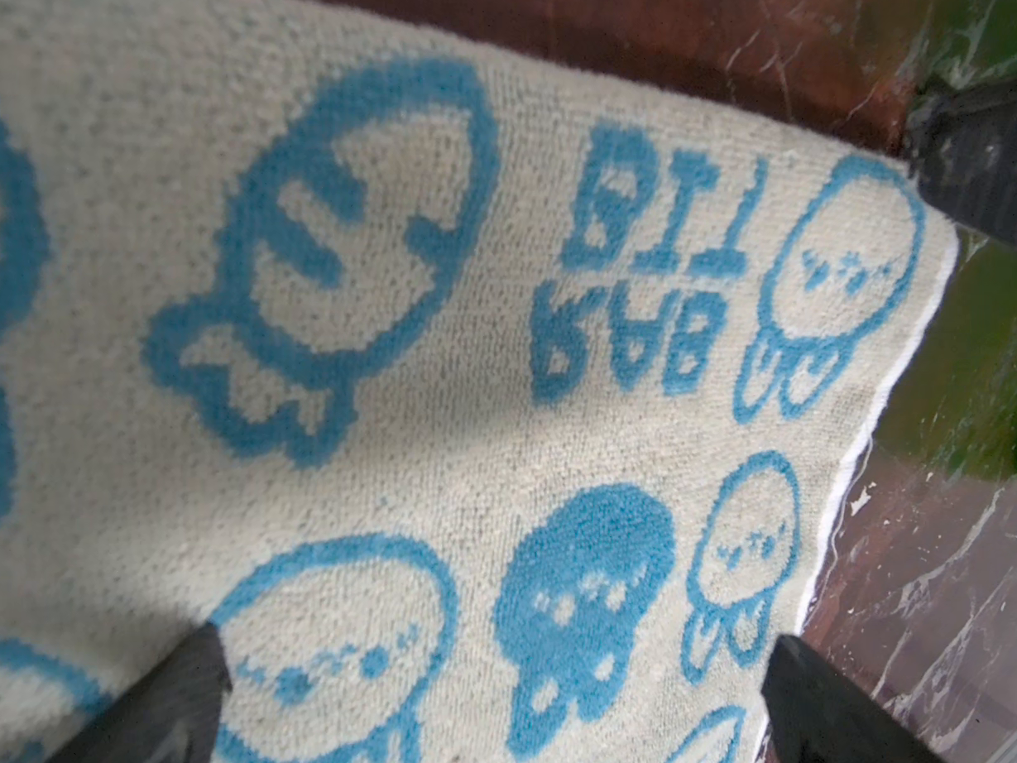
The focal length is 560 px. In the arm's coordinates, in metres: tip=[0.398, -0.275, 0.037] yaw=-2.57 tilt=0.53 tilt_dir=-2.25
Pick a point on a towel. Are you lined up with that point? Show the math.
Towel: pixel (387, 415)
Spot straight below the gripper: (436, 596)
Gap right in the image ~ -0.008 m
Gap up in the image ~ 0.040 m
Image right, in the arm's axes = (cos(yaw), sin(yaw)) = (cos(-2.57), sin(-2.57)) = (-0.841, -0.541)
Image up, in the arm's axes = (-sin(yaw), cos(yaw)) = (0.541, -0.841)
Move = gap right * image right + gap up * image up = -0.008 * (-0.841, -0.541) + 0.040 * (0.541, -0.841) = (0.028, -0.029) m
New position = tip + move = (0.398, -0.275) + (0.028, -0.029) = (0.426, -0.304) m
Length of the move = sqrt(0.028**2 + (-0.029)**2) = 0.040 m
Lined up (within 0.02 m)? 0.040 >= 0.02, so no
